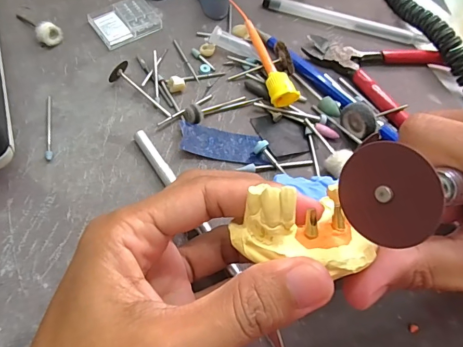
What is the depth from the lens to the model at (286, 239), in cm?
13.2
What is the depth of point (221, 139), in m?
0.23
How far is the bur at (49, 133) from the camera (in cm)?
22.9
